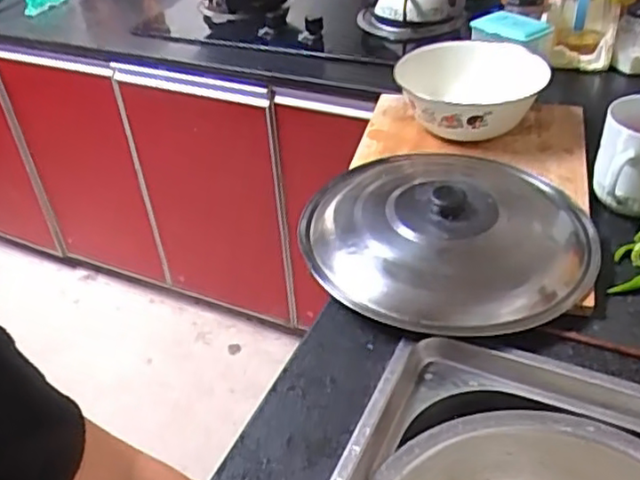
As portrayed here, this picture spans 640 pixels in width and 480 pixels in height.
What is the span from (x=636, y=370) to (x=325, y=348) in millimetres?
306

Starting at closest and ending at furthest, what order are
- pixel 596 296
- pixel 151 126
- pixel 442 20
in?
pixel 596 296 → pixel 442 20 → pixel 151 126

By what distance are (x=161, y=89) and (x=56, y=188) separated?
52.9 cm

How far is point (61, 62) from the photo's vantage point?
56.75 inches

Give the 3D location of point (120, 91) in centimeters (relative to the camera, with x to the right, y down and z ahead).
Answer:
(-43.3, -32.3, 142.4)

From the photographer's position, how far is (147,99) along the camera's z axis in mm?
1417

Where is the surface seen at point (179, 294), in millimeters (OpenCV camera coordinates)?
(-380, 147, 1776)

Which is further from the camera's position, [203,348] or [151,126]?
[203,348]

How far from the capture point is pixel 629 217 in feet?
2.685

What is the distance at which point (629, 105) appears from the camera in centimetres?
79.4

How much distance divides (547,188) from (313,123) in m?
0.551

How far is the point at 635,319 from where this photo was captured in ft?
2.304

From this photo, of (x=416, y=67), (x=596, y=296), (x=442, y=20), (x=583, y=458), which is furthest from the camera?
(x=442, y=20)

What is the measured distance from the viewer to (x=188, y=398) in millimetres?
1651

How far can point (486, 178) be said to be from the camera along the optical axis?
843mm

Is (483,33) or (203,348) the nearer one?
(483,33)

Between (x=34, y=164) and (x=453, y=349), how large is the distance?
135.3 cm

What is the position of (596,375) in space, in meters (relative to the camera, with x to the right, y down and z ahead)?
(0.266, 0.131, 0.644)

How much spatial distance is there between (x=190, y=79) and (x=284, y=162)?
253 millimetres

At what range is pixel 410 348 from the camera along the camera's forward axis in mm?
679

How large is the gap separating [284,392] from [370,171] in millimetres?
350

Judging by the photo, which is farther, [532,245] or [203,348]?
[203,348]

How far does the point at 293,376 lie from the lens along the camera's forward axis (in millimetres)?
671
